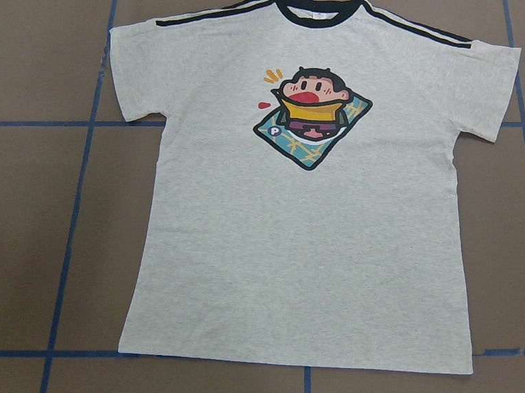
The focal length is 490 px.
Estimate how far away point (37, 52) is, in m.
0.942
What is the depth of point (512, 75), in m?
0.934
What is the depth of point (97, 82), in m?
0.930
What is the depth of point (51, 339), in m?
0.761
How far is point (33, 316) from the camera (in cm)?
76.7
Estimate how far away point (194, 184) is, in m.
0.853
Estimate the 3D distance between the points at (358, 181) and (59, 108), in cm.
57.2
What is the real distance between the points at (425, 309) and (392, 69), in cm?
45.0
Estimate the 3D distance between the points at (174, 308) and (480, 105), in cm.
65.1
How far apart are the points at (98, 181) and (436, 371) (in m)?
0.650
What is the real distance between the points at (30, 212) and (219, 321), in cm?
37.9
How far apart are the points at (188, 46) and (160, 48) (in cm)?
5.8
